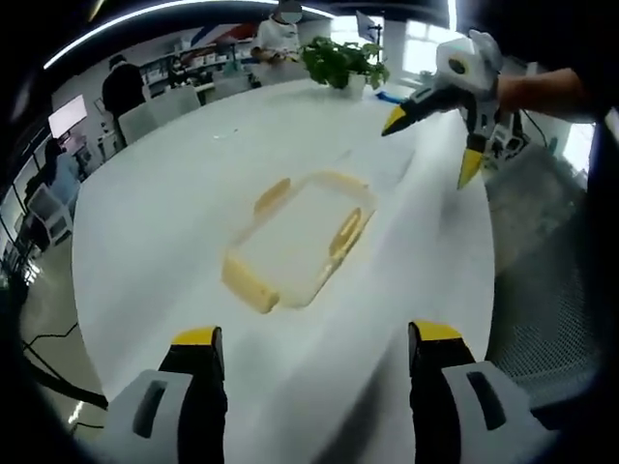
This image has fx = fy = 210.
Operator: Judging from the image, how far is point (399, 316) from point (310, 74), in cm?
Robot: Around 96.2 cm
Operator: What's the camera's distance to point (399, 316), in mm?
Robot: Around 164 mm
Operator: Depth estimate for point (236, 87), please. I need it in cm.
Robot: Around 194.3 cm
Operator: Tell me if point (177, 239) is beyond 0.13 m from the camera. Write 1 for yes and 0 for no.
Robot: 1
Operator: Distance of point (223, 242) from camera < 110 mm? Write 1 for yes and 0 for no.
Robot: 0
